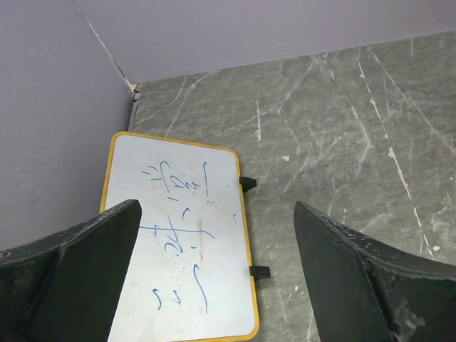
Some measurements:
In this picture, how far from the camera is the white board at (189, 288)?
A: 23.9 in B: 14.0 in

B

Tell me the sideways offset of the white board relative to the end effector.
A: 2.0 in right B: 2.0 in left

B

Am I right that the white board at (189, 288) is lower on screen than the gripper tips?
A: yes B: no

A

